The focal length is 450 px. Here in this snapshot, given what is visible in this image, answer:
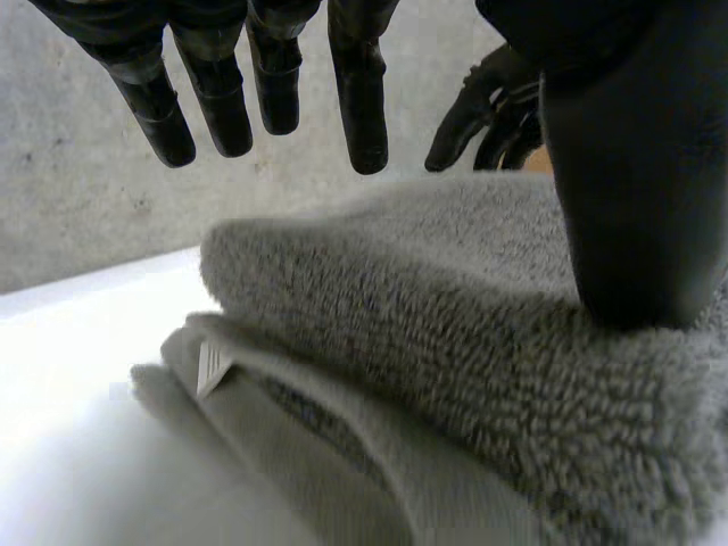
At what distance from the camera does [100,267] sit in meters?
0.588

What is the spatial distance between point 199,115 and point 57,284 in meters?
0.310

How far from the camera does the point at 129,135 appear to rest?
0.602 meters

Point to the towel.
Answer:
(432, 319)

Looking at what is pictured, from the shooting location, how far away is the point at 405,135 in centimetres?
102.8

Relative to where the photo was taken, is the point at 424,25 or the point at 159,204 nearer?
the point at 159,204

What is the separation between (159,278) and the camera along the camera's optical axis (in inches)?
20.58

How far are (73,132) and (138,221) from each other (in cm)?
13.2

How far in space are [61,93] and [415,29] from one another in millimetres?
747

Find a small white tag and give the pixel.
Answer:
(213, 364)

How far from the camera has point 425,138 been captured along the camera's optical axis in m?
1.087

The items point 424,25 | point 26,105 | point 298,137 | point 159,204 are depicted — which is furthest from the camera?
point 424,25

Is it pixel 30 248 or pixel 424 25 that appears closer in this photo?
pixel 30 248

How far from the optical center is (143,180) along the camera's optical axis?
24.43 inches

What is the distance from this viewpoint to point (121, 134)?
59.4cm

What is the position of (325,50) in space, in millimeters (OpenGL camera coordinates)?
(-73, 424, -832)

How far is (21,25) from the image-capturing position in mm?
511

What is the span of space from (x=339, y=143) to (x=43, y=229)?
52.0 centimetres

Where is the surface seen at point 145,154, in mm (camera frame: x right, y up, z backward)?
(-307, 171, -619)
